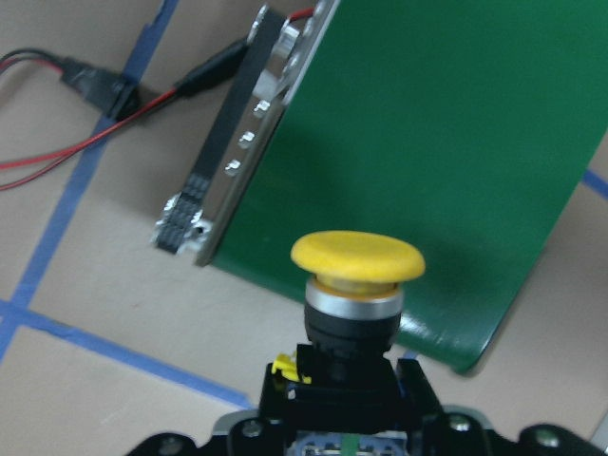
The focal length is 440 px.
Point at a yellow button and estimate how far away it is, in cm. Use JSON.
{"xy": [343, 258], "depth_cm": 14.1}
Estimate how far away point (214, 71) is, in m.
0.242
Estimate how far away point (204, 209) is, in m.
0.195
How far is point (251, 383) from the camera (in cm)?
28.9
